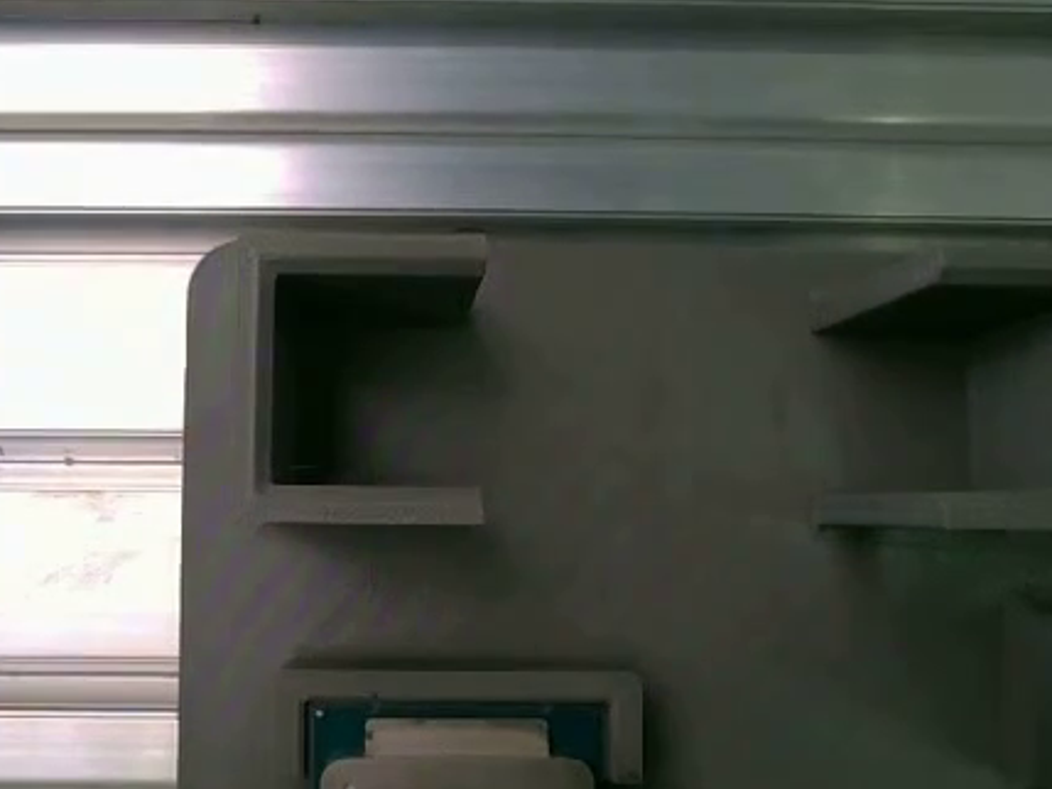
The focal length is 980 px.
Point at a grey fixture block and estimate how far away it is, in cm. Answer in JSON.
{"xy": [1026, 354], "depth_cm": 15.2}
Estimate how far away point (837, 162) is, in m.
0.176
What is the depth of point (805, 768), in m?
0.165
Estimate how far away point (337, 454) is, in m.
0.167
